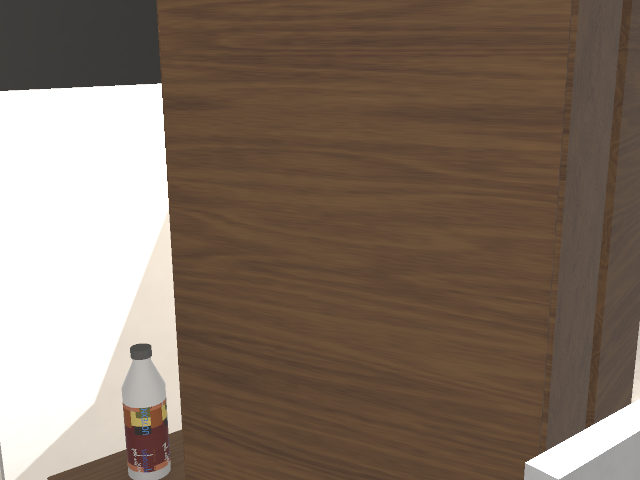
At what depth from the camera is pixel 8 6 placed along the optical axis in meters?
3.303

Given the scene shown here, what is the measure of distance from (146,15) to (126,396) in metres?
3.414

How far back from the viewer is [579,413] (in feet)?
2.814

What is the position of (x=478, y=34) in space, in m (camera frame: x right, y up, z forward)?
(0.132, 0.171, 0.636)

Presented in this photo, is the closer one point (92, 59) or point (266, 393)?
point (266, 393)

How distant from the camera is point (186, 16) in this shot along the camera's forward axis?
0.773m

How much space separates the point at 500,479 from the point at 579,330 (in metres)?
0.178

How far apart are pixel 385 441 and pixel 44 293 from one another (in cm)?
73.1

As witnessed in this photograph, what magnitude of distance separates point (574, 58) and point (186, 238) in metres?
0.442

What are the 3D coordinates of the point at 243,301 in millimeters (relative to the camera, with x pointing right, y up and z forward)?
(-82, -66, 821)

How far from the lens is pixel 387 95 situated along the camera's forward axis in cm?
68.8

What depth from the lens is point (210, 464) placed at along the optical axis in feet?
2.956

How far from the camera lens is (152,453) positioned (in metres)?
1.100

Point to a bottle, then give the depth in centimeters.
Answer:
(145, 417), 108.3 centimeters

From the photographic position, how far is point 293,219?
76.6 centimetres

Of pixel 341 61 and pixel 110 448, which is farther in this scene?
pixel 110 448

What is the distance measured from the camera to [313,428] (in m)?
0.815

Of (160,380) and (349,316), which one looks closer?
(349,316)
